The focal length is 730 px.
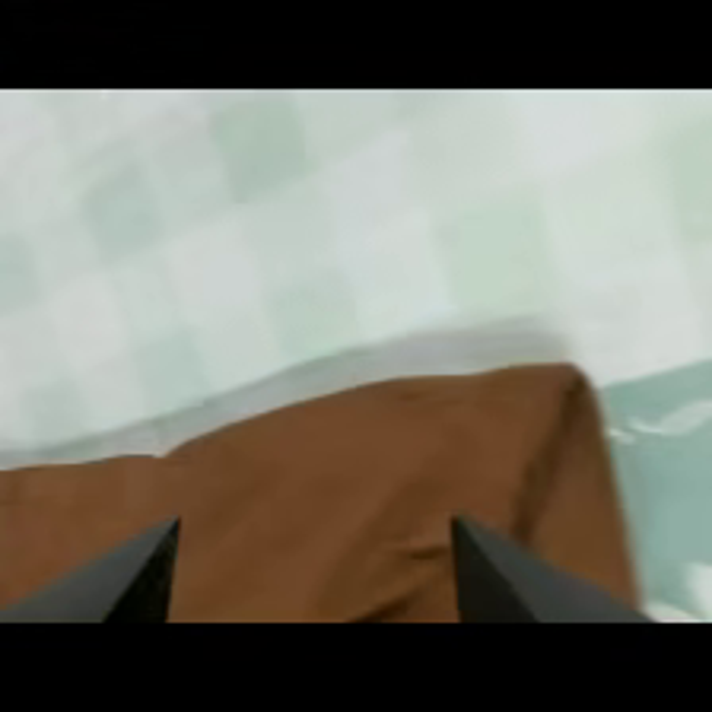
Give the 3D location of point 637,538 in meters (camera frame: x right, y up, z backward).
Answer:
(0.127, -0.056, -0.284)

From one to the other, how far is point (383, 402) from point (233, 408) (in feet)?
0.259

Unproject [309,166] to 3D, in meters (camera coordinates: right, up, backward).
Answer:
(0.000, 0.097, -0.307)

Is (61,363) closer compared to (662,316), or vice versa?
(662,316)

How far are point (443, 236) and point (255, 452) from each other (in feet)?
0.411

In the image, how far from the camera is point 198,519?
13.59 inches

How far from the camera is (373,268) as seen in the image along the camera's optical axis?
12.01 inches

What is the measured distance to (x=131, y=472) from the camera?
368mm

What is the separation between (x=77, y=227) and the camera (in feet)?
1.190

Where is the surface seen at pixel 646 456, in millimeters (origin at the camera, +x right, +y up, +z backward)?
(128, -23, -276)

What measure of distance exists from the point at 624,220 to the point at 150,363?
22.1 cm

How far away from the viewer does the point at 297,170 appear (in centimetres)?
31.0

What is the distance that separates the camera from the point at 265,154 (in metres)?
0.315

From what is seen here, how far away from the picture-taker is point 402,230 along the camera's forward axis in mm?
297

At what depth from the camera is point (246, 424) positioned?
33.4cm

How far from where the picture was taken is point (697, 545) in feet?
0.902

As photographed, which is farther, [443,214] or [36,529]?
[36,529]

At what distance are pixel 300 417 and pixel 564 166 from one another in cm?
14.6

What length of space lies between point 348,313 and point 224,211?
7.4cm

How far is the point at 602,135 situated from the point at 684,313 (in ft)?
0.230
